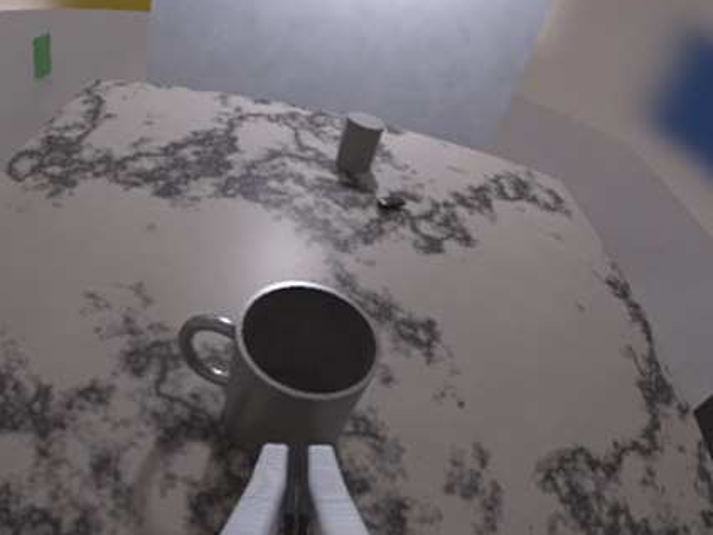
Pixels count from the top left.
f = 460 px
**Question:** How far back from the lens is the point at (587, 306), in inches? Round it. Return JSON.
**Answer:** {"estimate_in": 21}

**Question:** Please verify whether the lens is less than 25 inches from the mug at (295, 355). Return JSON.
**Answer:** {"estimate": true}

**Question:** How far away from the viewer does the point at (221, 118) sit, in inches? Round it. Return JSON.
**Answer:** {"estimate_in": 24}

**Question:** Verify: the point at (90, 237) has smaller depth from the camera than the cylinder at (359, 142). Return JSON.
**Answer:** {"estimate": true}

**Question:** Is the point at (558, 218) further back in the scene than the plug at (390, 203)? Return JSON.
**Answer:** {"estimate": true}

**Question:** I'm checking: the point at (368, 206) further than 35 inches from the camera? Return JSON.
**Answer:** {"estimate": false}

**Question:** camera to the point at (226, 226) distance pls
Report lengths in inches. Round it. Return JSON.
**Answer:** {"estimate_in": 18}

